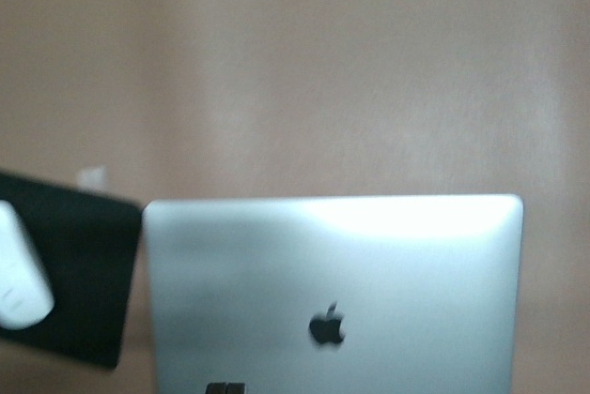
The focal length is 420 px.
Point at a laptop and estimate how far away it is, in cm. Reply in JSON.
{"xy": [360, 313], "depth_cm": 34.8}
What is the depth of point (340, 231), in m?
0.340
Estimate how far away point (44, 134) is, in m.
0.359
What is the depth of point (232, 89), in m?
0.336
